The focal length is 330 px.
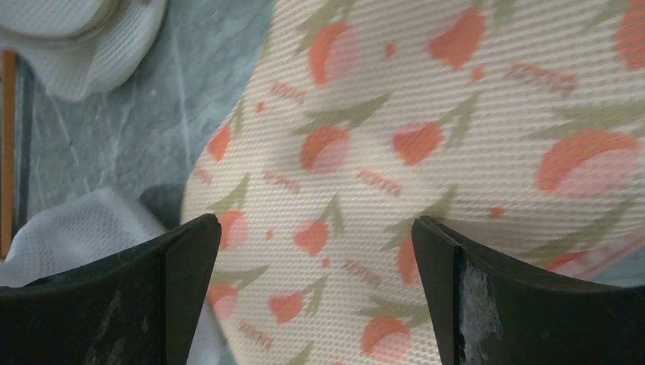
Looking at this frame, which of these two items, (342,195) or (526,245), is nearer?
(526,245)

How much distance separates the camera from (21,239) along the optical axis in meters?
0.225

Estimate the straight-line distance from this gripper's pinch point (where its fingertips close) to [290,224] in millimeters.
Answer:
40

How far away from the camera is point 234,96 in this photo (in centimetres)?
21.6

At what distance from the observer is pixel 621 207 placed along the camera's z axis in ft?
0.349

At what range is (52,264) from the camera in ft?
0.695

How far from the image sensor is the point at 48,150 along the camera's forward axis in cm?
37.3

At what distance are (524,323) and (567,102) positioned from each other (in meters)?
0.083

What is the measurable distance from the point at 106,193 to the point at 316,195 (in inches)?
6.41

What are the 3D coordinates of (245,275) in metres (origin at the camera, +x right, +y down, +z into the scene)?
(-0.051, 0.058, 0.200)

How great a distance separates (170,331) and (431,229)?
0.095 metres

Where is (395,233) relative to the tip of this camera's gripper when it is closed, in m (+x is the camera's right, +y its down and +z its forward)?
(0.037, 0.006, 0.006)

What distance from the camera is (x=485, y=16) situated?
0.394 feet

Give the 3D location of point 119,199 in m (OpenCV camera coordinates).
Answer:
(-0.145, 0.013, 0.227)

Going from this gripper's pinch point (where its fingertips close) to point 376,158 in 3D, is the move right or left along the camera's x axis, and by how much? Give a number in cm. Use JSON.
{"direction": "right", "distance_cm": 2.8}

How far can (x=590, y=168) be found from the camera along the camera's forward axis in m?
0.108

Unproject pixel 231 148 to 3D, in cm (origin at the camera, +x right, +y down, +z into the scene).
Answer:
(-5.6, -1.9, 19.0)

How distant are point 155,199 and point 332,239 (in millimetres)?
190

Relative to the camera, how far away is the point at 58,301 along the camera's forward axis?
0.061 m

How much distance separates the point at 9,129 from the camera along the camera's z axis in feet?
1.197

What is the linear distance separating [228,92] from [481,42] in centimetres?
15.6

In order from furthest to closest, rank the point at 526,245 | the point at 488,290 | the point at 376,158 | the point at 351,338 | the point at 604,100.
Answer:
1. the point at 351,338
2. the point at 376,158
3. the point at 526,245
4. the point at 604,100
5. the point at 488,290

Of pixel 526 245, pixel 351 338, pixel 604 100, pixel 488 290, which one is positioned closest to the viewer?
pixel 488 290

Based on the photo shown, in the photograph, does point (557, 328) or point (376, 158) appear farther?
point (376, 158)

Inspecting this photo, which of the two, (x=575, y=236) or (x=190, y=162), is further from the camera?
(x=190, y=162)

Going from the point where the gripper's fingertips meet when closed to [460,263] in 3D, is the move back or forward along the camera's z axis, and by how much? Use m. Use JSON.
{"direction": "back", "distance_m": 0.053}

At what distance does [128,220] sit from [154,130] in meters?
0.085
